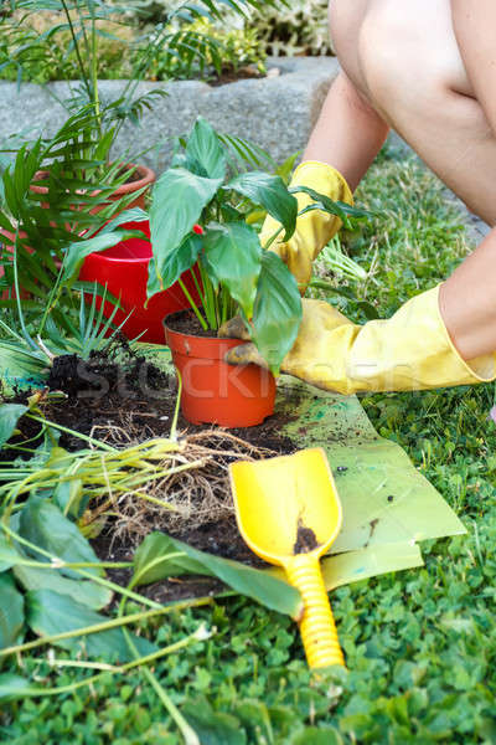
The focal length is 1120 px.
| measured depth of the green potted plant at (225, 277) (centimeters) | 112.9 |
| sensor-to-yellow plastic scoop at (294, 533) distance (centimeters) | 113.4 |
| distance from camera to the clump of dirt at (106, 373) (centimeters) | 136.2 |
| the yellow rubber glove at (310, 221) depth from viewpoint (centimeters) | 140.1 |
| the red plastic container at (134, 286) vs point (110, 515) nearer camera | point (110, 515) |
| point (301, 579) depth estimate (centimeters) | 107.8 |
